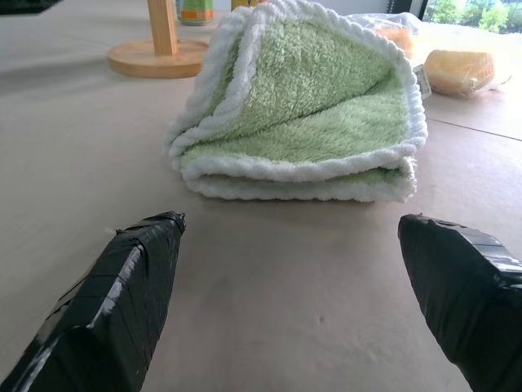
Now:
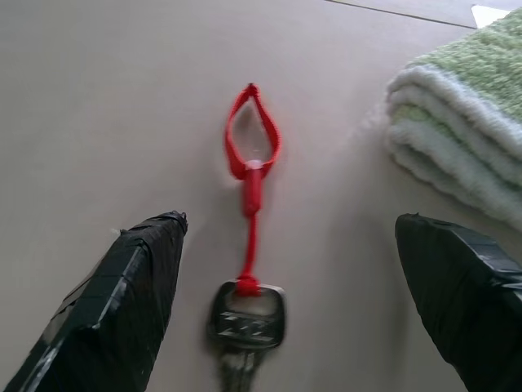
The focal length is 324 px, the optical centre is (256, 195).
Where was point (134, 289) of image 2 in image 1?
on the gripper
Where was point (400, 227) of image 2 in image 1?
on the gripper
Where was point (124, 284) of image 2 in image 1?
on the gripper
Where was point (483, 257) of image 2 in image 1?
on the gripper
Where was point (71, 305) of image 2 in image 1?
on the gripper
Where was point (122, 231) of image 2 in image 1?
on the gripper
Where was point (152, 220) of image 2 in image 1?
on the gripper
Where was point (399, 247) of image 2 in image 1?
on the gripper
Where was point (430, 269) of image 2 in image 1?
on the gripper
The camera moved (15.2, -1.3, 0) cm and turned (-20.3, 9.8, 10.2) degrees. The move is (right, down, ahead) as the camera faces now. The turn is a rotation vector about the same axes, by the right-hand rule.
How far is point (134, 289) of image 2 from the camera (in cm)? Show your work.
In image 1: it moves with the camera, so can't triangulate
Depth by eye ≈ 6.3 cm
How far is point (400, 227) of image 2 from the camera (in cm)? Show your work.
In image 1: it moves with the camera, so can't triangulate
Depth by eye ≈ 9.3 cm
